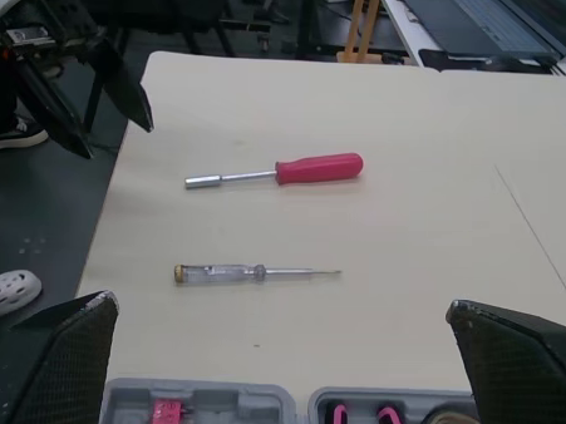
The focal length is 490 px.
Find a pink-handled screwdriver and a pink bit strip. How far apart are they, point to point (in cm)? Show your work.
Pink-handled screwdriver: pixel (333, 167), depth ≈ 47.1 cm
Pink bit strip: pixel (166, 420), depth ≈ 28.8 cm
Gap across the image ≈ 22.8 cm
Depth gap = 47.1 - 28.8 = 18.3 cm
Distance = √(gap across the image² + depth gap²) = √(22.8² + 18.3²) = 29.2 cm
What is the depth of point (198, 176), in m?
0.469
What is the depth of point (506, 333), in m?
0.081
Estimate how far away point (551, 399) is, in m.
0.070
